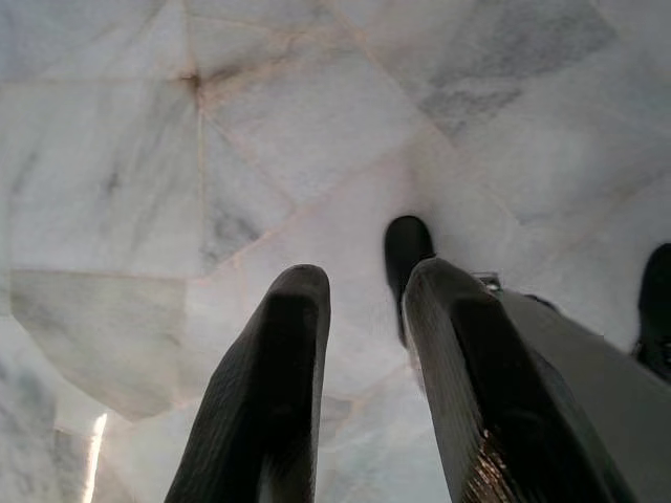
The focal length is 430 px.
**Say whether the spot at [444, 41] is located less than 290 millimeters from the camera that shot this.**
no

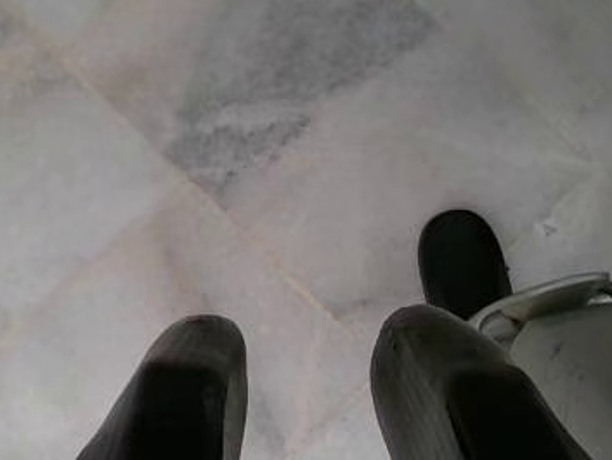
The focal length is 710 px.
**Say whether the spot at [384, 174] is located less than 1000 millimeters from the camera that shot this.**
yes

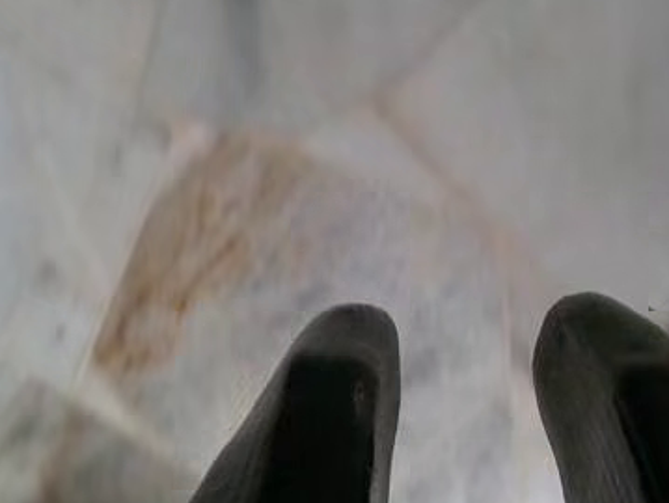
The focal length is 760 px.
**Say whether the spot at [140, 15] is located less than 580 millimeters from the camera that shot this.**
no

